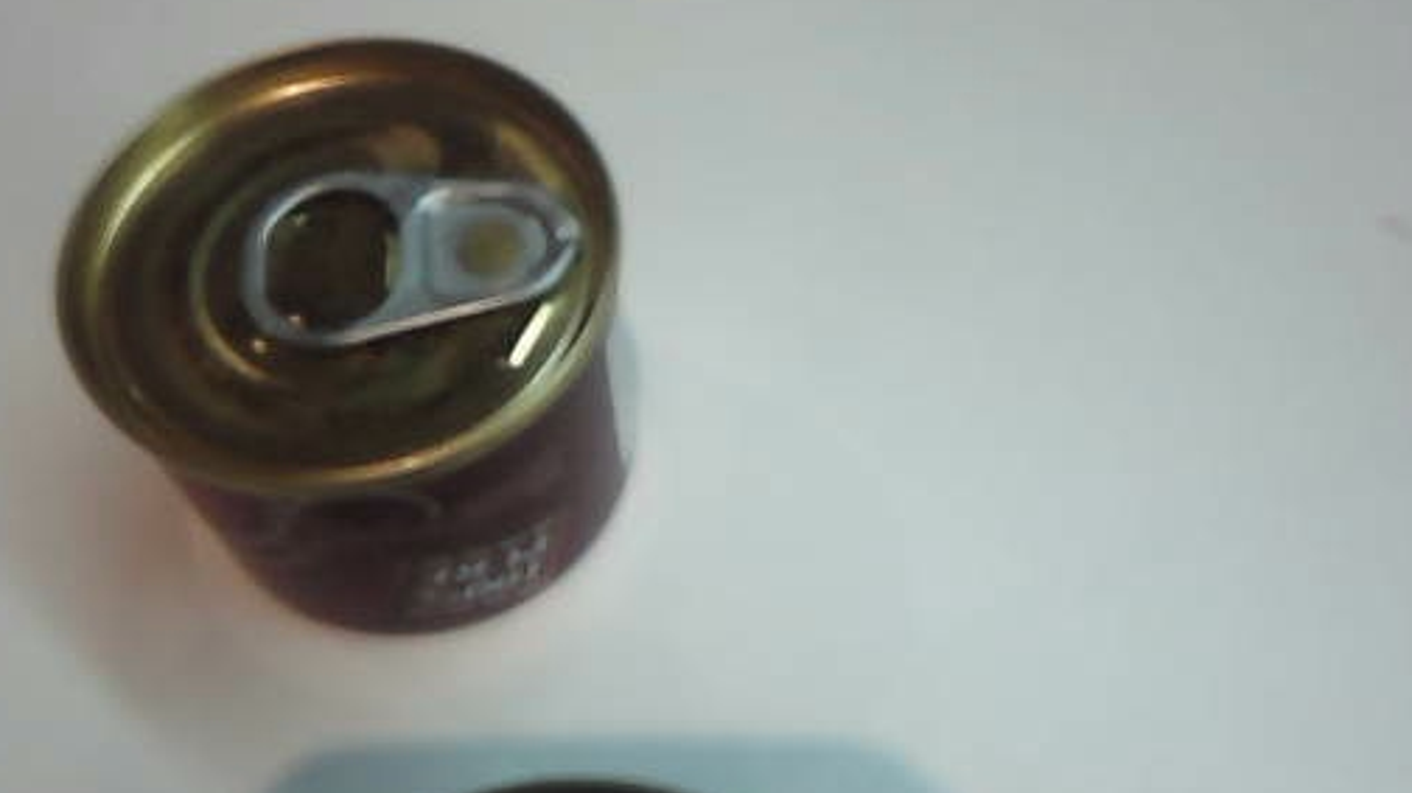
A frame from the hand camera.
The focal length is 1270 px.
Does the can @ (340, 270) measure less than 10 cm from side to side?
yes

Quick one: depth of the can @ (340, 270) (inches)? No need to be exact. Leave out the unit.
5

